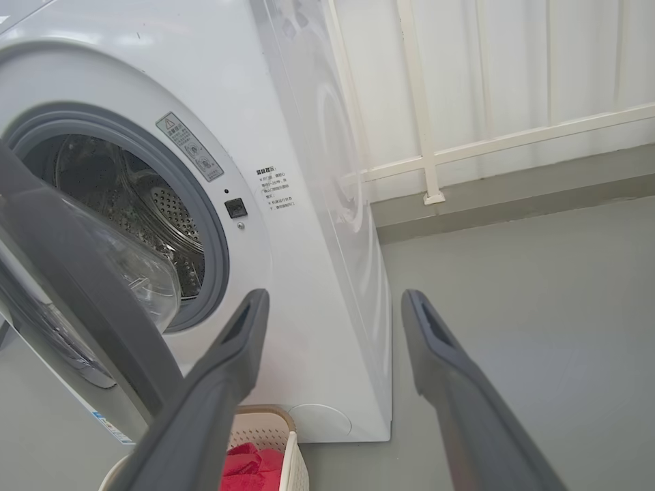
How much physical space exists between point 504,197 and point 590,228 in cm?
23.2

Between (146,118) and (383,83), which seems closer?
(146,118)

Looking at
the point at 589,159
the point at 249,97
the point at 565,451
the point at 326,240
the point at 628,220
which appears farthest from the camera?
the point at 589,159

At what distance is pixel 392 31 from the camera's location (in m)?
0.87

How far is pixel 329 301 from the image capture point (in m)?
0.39

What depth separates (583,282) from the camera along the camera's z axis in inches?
28.34

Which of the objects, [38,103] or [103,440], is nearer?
[38,103]

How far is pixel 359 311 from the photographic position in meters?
0.45

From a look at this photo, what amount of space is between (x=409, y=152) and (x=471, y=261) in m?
0.37

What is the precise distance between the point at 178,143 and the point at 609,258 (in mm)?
919

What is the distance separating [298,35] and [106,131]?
23.7 cm

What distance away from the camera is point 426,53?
3.003 ft

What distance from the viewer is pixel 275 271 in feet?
1.25

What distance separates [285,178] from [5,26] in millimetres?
307

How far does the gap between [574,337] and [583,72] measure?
0.77 metres

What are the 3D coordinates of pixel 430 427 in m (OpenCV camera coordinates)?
(0.162, 0.287, 0.527)

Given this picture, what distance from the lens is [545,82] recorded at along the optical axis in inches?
36.68

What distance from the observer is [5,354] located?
3.979ft

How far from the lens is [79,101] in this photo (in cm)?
33.5

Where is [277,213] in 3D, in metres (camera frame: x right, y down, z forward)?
(-0.053, -0.033, 0.346)

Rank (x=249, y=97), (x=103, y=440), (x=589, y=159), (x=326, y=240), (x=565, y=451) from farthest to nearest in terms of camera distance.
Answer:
(x=589, y=159) > (x=103, y=440) > (x=565, y=451) > (x=326, y=240) > (x=249, y=97)

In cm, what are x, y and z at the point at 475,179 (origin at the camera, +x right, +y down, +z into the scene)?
(49.3, -22.2, 111.7)
